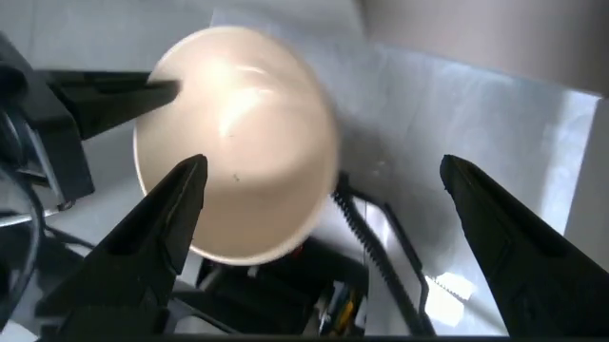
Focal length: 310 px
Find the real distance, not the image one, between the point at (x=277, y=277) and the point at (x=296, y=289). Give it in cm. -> 4.1
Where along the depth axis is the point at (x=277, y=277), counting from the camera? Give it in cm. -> 57.5
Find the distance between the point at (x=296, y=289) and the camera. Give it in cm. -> 56.1
